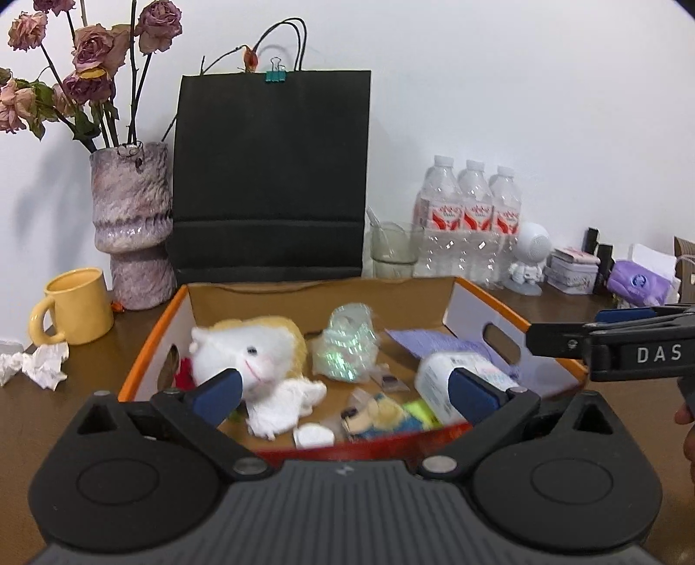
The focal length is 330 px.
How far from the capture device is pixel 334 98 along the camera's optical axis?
0.35m

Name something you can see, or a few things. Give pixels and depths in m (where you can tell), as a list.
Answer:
- crumpled paper [37, 365]
- cardboard box [474, 300]: 0.356 m
- white tissue pack [433, 380]: 0.229 m
- plush sheep [252, 348]: 0.206 m
- yellow mug [74, 307]: 0.296 m

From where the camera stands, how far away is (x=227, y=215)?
388 mm

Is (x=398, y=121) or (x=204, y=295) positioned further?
(x=398, y=121)

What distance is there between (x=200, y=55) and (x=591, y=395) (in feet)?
1.97

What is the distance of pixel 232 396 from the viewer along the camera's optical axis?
125mm

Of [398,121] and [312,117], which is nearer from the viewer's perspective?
[312,117]

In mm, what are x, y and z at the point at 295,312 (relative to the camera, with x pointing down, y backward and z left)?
(24, -363, 57)

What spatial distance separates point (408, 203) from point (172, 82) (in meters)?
0.46

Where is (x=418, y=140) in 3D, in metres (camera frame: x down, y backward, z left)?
(-0.251, -0.491, -0.122)

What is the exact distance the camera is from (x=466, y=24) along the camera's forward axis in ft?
1.33

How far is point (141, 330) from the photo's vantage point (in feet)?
1.20

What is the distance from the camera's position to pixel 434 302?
399 mm

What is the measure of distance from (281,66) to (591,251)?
2.444 feet

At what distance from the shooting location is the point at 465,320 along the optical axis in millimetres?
371

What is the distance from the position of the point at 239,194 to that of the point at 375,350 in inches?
9.98

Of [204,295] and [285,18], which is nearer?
[204,295]

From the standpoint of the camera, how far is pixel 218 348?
0.646ft
